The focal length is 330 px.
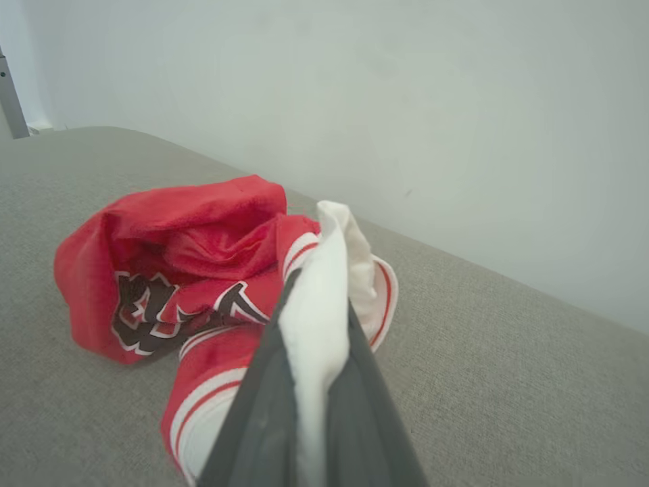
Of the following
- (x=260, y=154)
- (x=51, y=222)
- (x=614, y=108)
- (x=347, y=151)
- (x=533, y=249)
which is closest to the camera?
(x=51, y=222)

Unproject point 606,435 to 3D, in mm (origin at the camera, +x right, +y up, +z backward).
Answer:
(196, -133, -210)

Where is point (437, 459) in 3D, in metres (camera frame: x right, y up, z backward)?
(0.066, -0.127, -0.182)

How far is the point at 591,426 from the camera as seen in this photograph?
0.706ft

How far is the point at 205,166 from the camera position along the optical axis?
50.7 cm

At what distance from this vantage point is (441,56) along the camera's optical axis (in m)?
0.46

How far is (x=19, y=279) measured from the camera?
0.25 metres

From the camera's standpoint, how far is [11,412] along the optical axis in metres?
0.18

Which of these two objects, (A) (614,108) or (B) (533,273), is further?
(B) (533,273)

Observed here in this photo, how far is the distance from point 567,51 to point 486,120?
11.1 cm

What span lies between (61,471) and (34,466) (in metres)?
0.02

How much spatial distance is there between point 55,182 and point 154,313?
0.31 meters

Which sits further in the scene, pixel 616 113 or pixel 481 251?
pixel 481 251

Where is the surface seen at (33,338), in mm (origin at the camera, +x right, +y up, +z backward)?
(-199, -64, -214)

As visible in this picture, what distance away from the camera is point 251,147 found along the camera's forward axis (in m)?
0.68

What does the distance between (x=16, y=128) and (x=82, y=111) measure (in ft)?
0.86

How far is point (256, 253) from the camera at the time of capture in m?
0.18

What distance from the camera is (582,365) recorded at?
0.875 ft

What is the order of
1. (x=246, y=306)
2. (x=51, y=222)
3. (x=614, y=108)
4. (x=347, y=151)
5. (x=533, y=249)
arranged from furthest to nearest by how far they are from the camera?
(x=347, y=151), (x=533, y=249), (x=614, y=108), (x=51, y=222), (x=246, y=306)

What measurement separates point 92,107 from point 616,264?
1.18 metres

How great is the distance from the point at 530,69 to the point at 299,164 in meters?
0.38

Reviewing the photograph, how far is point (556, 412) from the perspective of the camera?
22.0 cm

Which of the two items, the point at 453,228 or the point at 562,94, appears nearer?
the point at 562,94
